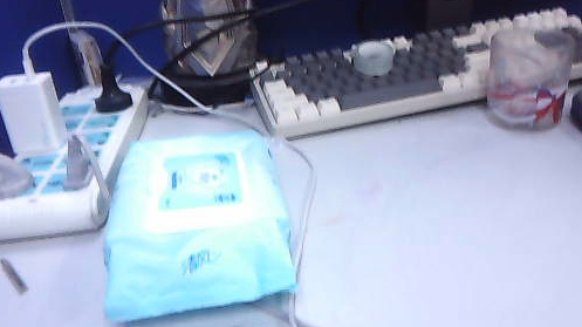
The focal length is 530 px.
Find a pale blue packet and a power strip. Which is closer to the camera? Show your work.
Pale blue packet: pixel (202, 222), depth ~ 35.0 cm
Power strip: pixel (56, 164), depth ~ 46.9 cm
Comparison: 35.0 < 46.9
Answer: pale blue packet
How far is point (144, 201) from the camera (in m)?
0.377
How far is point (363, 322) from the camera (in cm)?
32.9
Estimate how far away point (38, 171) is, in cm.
46.0
